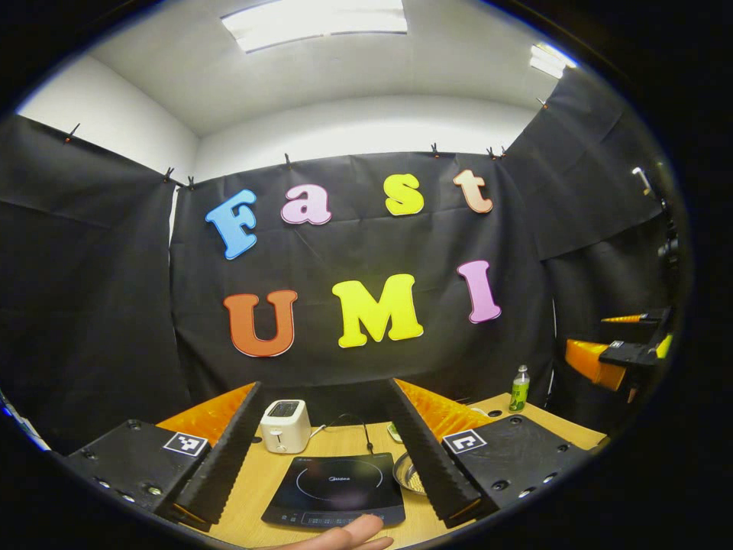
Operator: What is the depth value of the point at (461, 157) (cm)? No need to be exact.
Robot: 119
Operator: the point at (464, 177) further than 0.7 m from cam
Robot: Yes
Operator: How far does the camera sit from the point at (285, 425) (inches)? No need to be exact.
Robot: 21
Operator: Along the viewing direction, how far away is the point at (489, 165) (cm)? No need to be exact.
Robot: 120
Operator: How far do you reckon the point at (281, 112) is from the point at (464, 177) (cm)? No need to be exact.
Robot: 195
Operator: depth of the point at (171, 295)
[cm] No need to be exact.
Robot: 80
